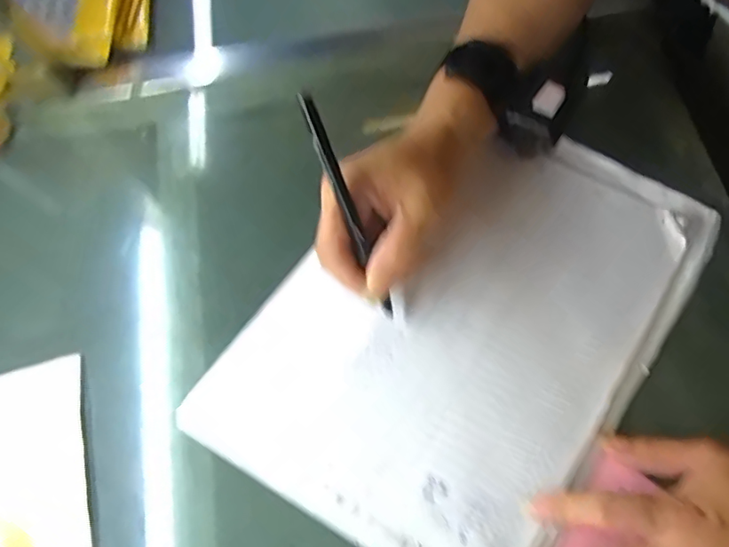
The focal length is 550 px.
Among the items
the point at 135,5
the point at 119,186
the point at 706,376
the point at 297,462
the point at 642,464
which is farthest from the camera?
the point at 119,186

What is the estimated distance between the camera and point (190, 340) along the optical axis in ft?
1.669

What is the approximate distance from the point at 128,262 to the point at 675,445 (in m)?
0.536

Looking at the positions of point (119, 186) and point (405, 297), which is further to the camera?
point (119, 186)

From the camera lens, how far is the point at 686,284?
0.335 m

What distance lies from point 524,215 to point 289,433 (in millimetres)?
211

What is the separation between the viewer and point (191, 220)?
1.515 ft

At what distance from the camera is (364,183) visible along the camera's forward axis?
0.325m

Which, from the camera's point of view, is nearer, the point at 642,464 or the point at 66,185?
the point at 642,464

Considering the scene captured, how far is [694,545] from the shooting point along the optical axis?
0.795ft

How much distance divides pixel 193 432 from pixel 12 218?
0.269 metres

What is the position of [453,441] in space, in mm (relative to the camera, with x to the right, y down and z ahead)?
(53, 99, 312)

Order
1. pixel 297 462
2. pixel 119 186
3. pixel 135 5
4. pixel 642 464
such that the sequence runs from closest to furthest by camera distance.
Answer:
pixel 642 464 < pixel 297 462 < pixel 135 5 < pixel 119 186

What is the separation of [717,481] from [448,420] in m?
0.150

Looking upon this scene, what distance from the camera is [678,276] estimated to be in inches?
13.21

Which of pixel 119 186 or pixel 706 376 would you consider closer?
pixel 706 376

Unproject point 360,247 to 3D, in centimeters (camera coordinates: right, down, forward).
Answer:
(0.0, -1.4, 32.4)

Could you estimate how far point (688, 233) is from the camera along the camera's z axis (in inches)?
13.49

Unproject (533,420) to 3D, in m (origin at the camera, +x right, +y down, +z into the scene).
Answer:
(0.101, 0.088, 0.310)

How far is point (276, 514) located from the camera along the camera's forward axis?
33.2 cm

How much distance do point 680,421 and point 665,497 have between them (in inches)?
8.97

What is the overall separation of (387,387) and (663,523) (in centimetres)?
17.0

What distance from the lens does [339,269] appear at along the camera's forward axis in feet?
1.074
